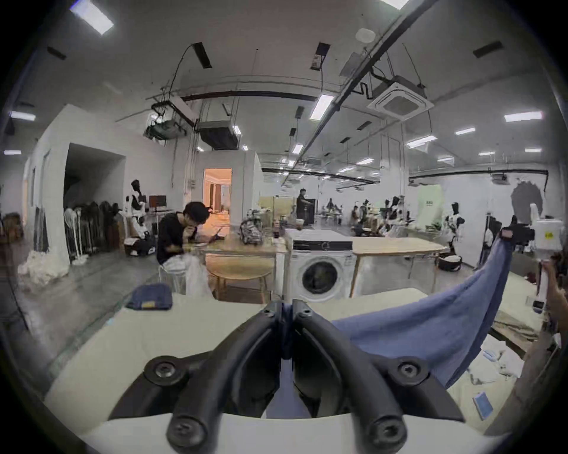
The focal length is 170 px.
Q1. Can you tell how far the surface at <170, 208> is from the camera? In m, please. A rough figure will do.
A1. Roughly 5.2 metres.

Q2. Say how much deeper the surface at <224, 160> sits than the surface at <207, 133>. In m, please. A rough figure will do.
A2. Roughly 1.5 metres.

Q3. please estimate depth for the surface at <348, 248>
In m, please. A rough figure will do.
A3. Roughly 1.5 metres.

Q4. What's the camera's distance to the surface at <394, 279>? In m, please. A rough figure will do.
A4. Roughly 2.6 metres.

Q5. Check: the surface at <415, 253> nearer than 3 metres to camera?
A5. Yes.

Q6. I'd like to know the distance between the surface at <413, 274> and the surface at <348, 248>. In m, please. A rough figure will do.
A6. Roughly 2.4 metres.

